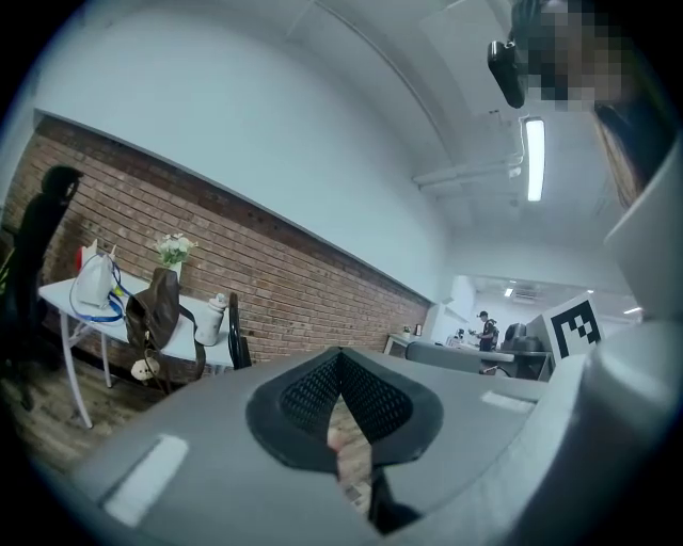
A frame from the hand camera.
<question>Estimate depth: the spot at [391, 348].</question>
<answer>Approx. 2.01m</answer>
<question>Give me the depth of the spot at [252, 237].</question>
<answer>Approx. 0.96m</answer>
<question>What's the depth to the spot at [323, 286]?</question>
<answer>Approx. 1.34m</answer>
<question>Estimate the camera's range to the spot at [342, 162].</question>
<answer>Approx. 1.16m</answer>
<question>How far would I have to move to get from the spot at [349, 159] to the spot at [342, 162] in a straight line?</question>
<answer>Approx. 0.10m</answer>
<question>How distant is the spot at [350, 150] from the spot at [391, 348]?</question>
<answer>Approx. 2.33m</answer>
<question>depth of the spot at [350, 150]</question>
<answer>Approx. 1.20m</answer>
